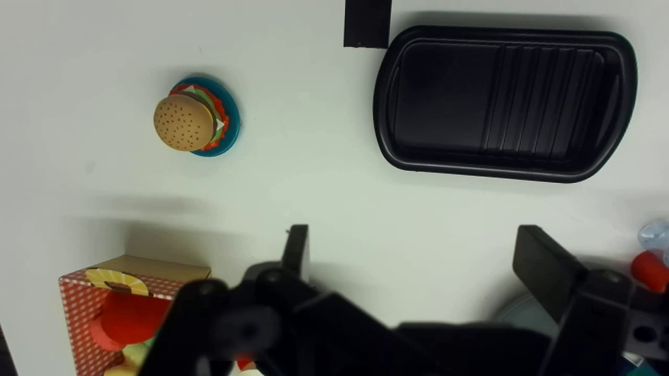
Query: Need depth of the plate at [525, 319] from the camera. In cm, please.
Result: 51.0cm
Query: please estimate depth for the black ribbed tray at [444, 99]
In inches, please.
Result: 17.1in
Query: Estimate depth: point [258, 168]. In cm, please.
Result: 50.6cm
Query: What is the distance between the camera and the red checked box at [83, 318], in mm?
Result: 528mm
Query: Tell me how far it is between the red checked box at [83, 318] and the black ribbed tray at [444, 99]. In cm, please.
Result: 55.6cm
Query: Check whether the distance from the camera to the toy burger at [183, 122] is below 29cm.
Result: no
